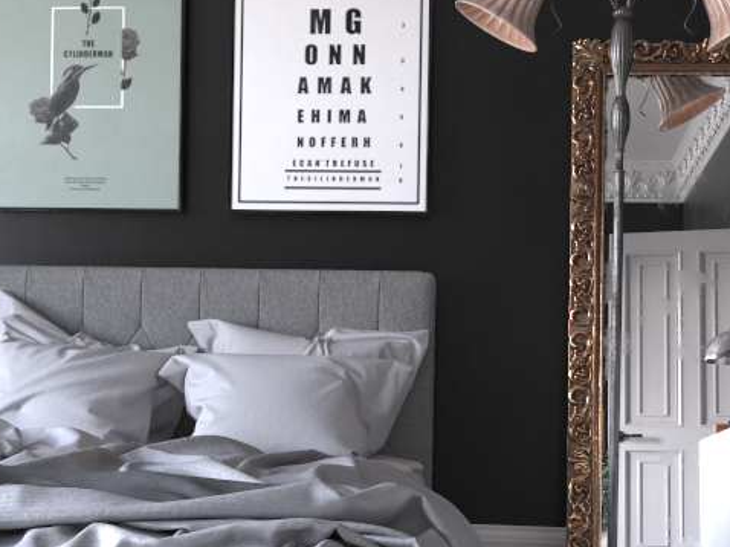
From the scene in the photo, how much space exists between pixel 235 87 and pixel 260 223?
0.54 metres

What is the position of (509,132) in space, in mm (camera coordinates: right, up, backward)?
(555, 543, -5259)

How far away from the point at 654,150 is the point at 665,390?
35.5 inches

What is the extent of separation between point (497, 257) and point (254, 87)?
1152 mm

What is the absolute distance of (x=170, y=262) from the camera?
5.36m

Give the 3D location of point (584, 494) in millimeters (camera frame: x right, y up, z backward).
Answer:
(809, -816, -5015)

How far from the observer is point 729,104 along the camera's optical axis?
515 cm

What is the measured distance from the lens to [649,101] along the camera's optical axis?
5174mm

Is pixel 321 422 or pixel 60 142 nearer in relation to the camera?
pixel 321 422

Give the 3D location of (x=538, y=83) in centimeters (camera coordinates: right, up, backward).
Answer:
(66, 73, -526)

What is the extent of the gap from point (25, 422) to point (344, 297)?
1.28 m

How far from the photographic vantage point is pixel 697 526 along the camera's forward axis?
4.99 m

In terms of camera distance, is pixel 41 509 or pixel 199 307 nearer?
pixel 41 509

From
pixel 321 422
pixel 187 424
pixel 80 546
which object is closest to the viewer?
pixel 80 546

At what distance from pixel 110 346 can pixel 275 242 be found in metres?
0.77

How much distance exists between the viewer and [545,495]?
17.1 feet

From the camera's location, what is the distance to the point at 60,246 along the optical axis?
17.7 feet

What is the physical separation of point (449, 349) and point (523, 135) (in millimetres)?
871

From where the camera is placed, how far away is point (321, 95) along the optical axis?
17.3 ft

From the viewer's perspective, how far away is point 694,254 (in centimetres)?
510

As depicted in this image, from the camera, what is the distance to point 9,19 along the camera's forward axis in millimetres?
5377

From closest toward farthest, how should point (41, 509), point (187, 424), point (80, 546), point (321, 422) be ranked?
point (80, 546)
point (41, 509)
point (321, 422)
point (187, 424)
